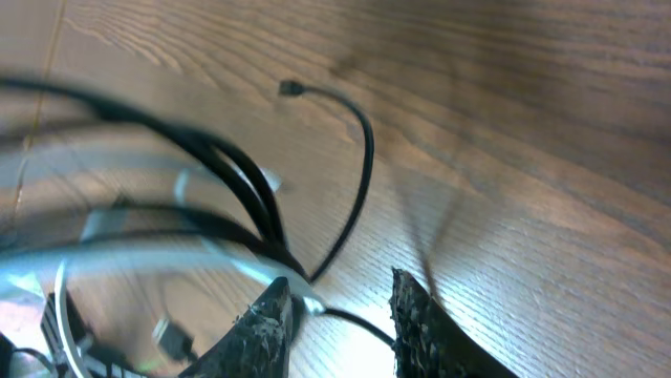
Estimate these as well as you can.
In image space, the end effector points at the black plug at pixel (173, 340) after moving down.
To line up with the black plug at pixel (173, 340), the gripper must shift left.
